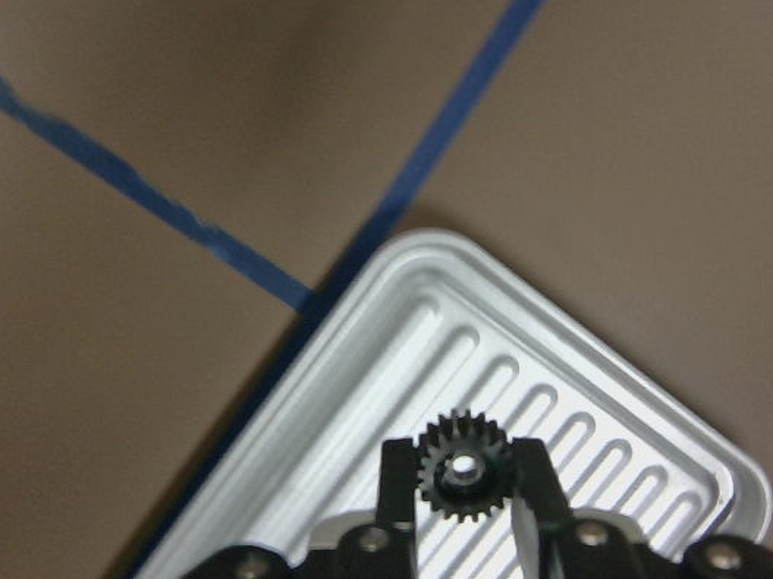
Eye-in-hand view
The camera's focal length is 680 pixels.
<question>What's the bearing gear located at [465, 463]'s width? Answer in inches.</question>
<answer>about 0.8 in</answer>
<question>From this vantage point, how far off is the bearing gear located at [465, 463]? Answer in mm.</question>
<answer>about 148 mm</answer>
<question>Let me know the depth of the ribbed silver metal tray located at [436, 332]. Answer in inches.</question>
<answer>about 10.3 in</answer>
